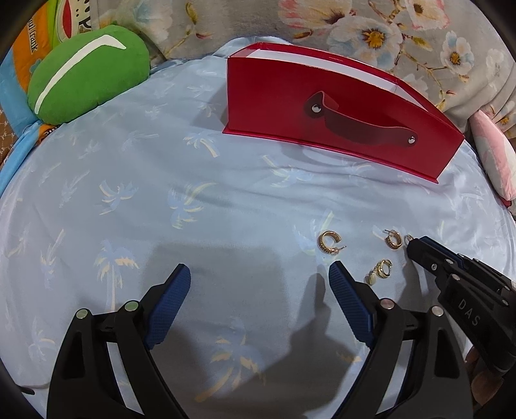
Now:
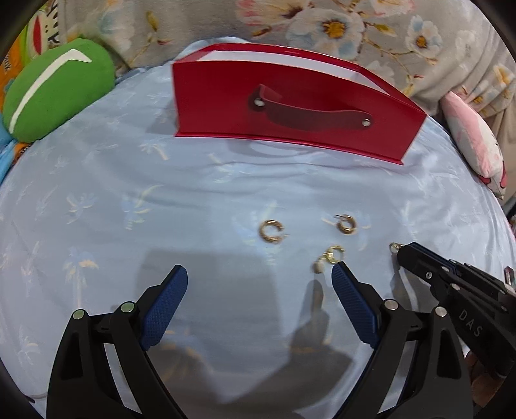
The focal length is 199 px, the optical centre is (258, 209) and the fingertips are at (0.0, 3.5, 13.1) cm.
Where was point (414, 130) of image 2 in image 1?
[452, 151]
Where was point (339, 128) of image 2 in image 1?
[386, 143]
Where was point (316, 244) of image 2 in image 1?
[369, 257]
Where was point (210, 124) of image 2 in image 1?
[262, 124]
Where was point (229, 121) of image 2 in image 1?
[283, 124]
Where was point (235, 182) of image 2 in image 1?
[292, 189]
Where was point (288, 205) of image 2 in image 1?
[343, 216]
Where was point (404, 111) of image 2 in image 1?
[444, 131]
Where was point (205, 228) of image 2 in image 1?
[265, 235]
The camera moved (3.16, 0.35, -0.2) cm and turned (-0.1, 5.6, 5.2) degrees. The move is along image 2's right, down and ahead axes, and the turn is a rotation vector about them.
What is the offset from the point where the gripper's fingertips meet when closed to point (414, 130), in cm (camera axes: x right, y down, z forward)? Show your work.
Match in image 1: (452, 151)
Lens distortion: too large to triangulate
Depth ≈ 19.3 cm
Right of the camera ≈ 21.5 cm
Down from the camera ≈ -10.9 cm
Offset = (right, down, depth) − fingertips = (21.5, -10.9, 19.3) − (0.0, 3.5, 13.1) = (21.5, -14.4, 6.2) cm
Between the fingers? no
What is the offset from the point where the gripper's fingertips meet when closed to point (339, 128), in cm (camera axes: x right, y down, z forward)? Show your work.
Match in image 1: (386, 143)
Lens distortion: too large to triangulate
Depth ≈ 21.0 cm
Right of the camera ≈ 9.7 cm
Down from the camera ≈ -9.6 cm
Offset = (right, down, depth) − fingertips = (9.7, -9.6, 21.0) − (0.0, 3.5, 13.1) = (9.7, -13.1, 7.9) cm
Between the fingers? no
